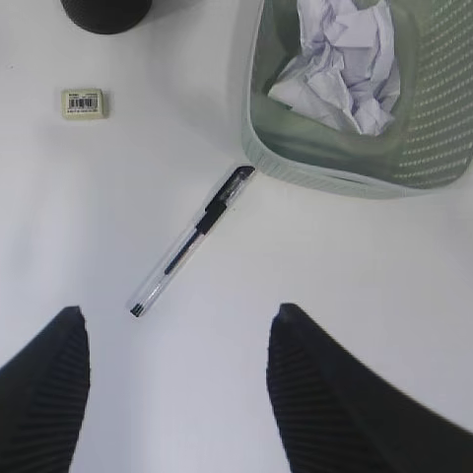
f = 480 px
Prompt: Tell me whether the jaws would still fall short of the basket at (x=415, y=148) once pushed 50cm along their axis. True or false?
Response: False

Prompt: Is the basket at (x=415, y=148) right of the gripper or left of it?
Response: right

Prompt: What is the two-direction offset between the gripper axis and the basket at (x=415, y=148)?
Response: 19.4cm right / 3.6cm down

